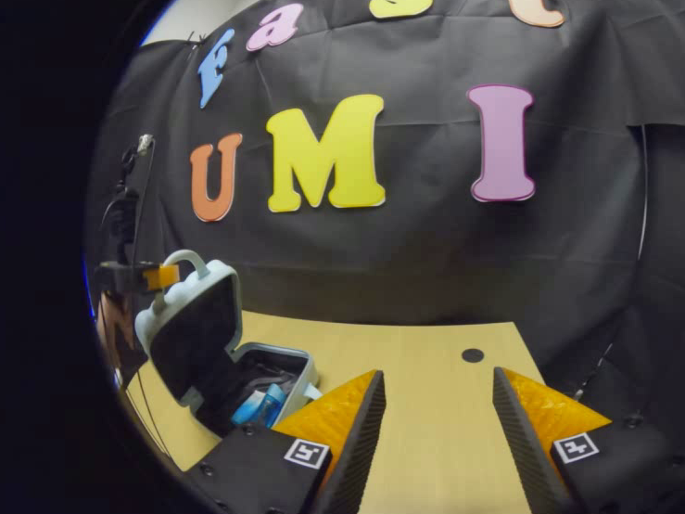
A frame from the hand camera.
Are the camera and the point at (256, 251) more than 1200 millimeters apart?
Nope
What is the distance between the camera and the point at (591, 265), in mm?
635 millimeters
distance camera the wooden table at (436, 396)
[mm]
549 millimeters
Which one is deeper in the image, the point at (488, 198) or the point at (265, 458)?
The point at (488, 198)
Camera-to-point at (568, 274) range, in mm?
663 millimeters
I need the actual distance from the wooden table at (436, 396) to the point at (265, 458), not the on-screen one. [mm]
585 millimeters
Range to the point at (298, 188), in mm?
837 millimeters
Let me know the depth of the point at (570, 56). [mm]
484 millimeters
